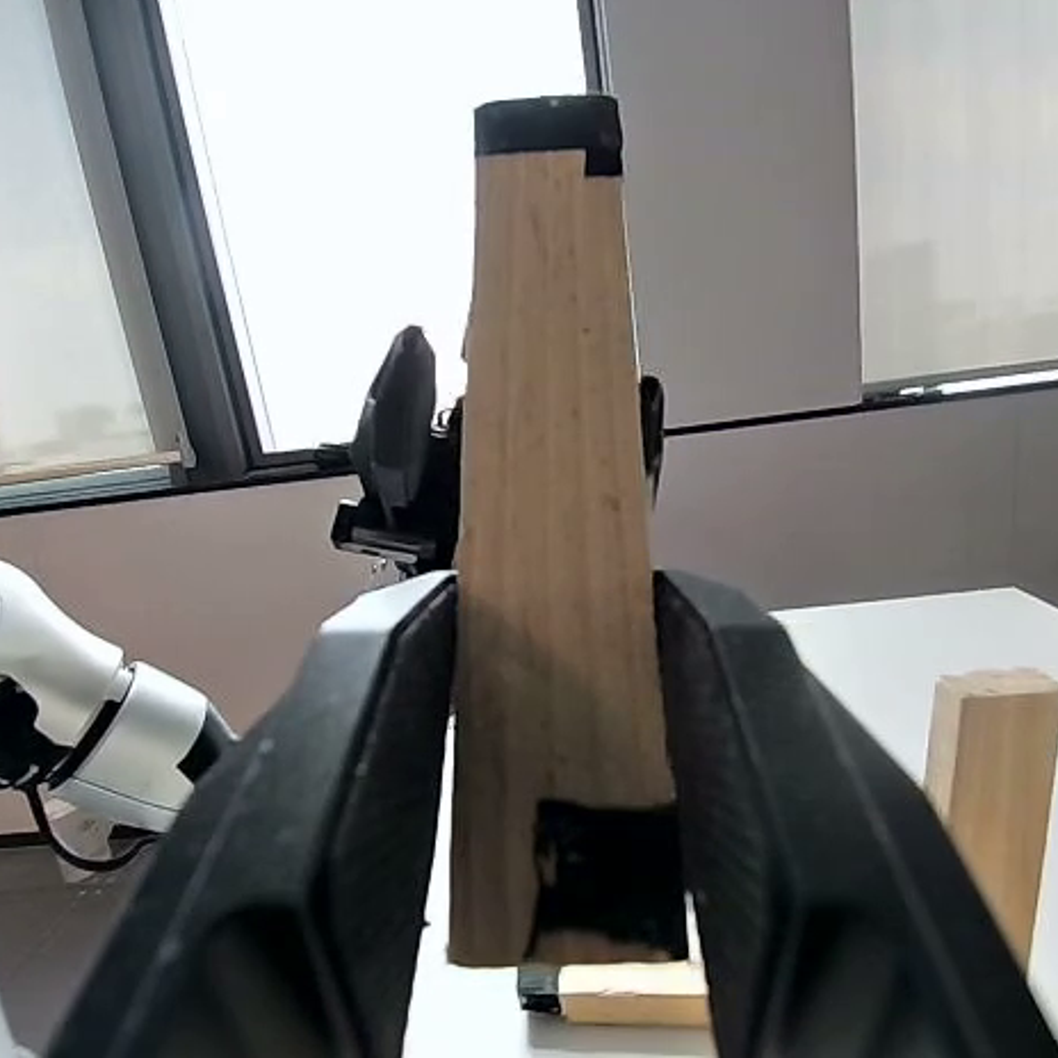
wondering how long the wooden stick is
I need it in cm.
The longest measurement of the wooden stick is around 14.1 centimeters.

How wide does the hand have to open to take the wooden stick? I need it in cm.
A grasp on the wooden stick requires a jaw opening of about 2.9 centimeters.

